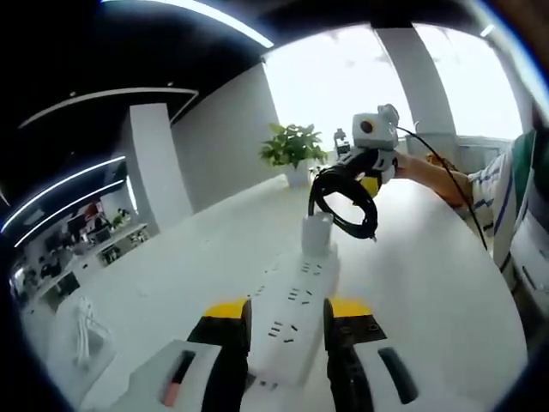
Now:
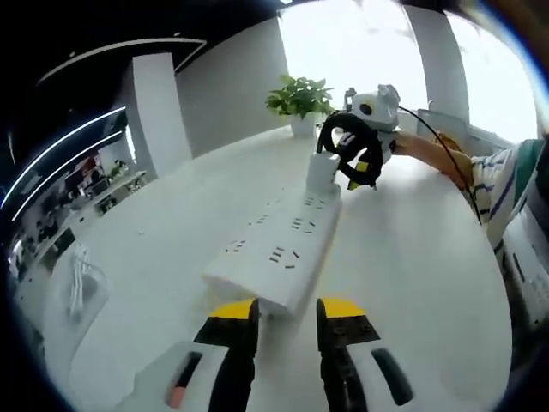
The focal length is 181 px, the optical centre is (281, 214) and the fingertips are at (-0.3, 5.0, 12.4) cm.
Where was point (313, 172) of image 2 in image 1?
[307, 237]
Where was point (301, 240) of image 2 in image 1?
[299, 312]
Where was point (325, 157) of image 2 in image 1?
[318, 219]
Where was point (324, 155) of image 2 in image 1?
[317, 218]
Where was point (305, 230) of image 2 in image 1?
[303, 300]
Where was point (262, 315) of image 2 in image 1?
[267, 384]
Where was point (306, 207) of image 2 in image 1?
[303, 274]
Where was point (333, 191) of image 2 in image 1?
[330, 252]
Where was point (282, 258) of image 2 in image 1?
[281, 333]
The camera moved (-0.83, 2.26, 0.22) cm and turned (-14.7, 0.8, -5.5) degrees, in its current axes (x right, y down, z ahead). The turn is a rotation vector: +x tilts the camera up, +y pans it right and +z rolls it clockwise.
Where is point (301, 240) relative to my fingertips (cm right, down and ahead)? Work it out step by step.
Match in image 1: (299, 312)
Lens distortion: too large to triangulate
Depth by eye ≈ 16.3 cm
Right of the camera = (x - centre x) × depth / focal length = (301 - 281) × 16.3 / 181 = 1.8 cm
Down from the camera = (y - centre y) × depth / focal length = (240 - 214) × 16.3 / 181 = 2.3 cm
From the fingertips = (right, down, depth) - fingertips = (1.8, 2.3, 16.3) - (-0.3, 5.0, 12.4) = (2.1, -2.7, 3.9) cm
Between the fingers? no
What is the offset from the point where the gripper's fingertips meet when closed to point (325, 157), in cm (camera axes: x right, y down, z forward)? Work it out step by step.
Match in image 1: (318, 219)
Lens distortion: too large to triangulate
Depth by eye ≈ 21.6 cm
Right of the camera ≈ 5.5 cm
Down from the camera ≈ -7.2 cm
From the fingertips = (right, down, depth) - fingertips = (5.5, -7.2, 21.6) - (-0.3, 5.0, 12.4) = (5.8, -12.2, 9.2) cm
Between the fingers? no
